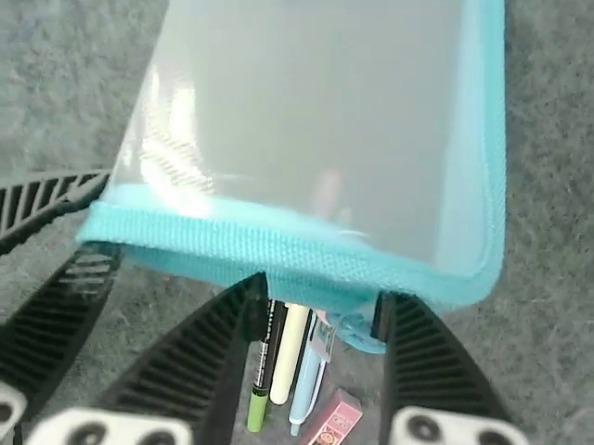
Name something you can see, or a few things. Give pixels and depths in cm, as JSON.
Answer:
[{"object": "pink eraser", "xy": [334, 417], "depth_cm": 25.6}, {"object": "green marker", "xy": [257, 403], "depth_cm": 25.5}]

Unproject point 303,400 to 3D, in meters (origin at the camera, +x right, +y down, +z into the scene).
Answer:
(-0.002, 0.108, 0.256)

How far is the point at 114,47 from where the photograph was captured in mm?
244

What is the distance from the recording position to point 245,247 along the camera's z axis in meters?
0.120

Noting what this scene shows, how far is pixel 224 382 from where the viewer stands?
9.1 cm

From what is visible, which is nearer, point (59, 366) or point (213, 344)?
point (213, 344)

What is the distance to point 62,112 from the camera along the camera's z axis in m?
0.248

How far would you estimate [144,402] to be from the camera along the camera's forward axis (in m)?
0.080

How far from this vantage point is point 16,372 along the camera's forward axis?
121 mm

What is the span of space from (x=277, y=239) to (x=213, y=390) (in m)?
0.045

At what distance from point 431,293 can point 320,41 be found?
119 millimetres

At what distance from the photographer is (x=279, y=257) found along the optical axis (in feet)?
0.382

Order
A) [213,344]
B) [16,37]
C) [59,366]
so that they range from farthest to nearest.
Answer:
[16,37] → [59,366] → [213,344]

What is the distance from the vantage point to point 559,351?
10.32 inches

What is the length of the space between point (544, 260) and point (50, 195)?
263 mm

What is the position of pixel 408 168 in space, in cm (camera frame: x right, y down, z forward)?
(4.0, -2.1, 16.4)

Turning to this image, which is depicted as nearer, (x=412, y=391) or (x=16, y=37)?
(x=412, y=391)
